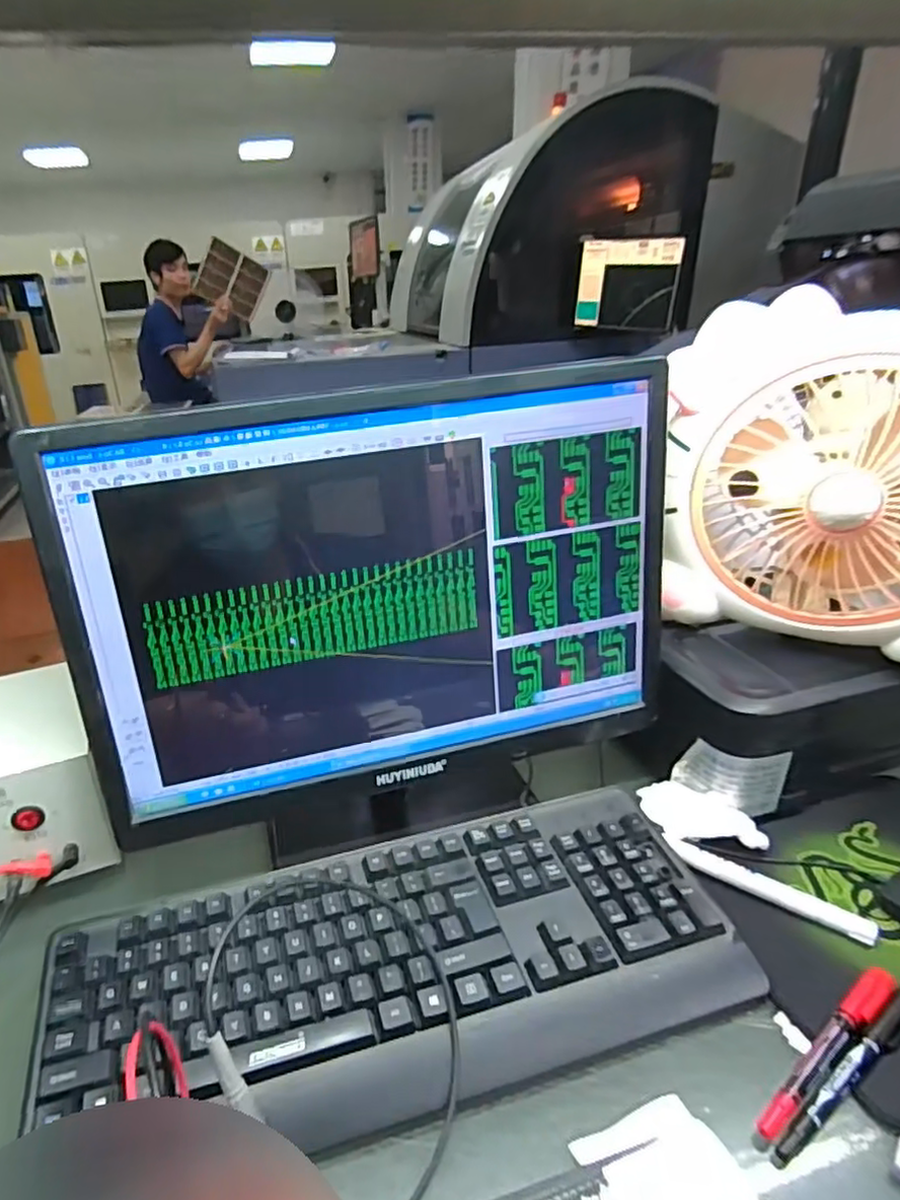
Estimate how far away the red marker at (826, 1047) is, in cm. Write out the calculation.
Edges: (888, 971), (756, 1146)
Real size across the view ≈ 12.7 cm
Apparent size = √((888 - 756)² + (1146 - 971)²) = 219 px
Focal length ≈ 640 px
Depth = focal length · real size / apparent size = 640 · 12.7 / 219 = 37.1 cm
